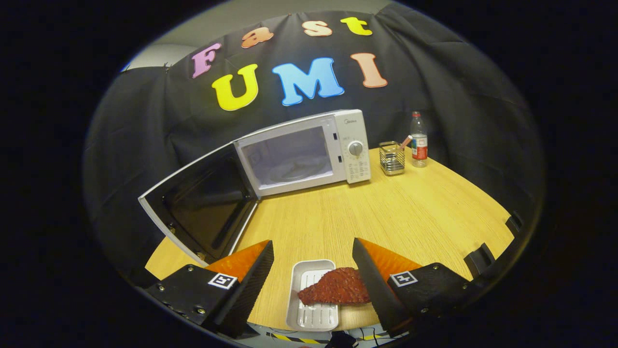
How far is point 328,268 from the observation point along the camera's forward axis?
8.93 inches

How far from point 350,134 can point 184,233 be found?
0.436m

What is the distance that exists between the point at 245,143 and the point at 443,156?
0.946 meters

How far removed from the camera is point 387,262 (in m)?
0.087

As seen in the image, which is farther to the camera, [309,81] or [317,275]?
[309,81]

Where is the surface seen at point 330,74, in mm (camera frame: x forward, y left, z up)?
(656, -91, 642)

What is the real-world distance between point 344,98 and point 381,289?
87.4cm

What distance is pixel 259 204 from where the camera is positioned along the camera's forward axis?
1.586ft

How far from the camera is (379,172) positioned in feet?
1.592

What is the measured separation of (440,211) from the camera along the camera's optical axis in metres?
0.262

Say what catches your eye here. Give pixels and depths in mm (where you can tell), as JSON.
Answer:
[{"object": "table", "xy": [386, 208], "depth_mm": 334}, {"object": "wire-mesh holder", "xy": [391, 158]}, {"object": "microwave", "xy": [309, 150]}, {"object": "small white ribbed tray", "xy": [311, 314]}, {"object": "clear plastic bottle", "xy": [418, 145]}, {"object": "food", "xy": [335, 287]}]

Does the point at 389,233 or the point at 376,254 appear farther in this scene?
the point at 389,233

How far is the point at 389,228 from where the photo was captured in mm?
277

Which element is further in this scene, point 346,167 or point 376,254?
point 346,167

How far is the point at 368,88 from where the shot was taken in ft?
2.221

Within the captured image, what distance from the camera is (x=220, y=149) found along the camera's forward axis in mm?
354

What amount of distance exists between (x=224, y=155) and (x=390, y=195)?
0.449m

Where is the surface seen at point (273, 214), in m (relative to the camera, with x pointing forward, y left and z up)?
(0.419, 0.109, -0.108)
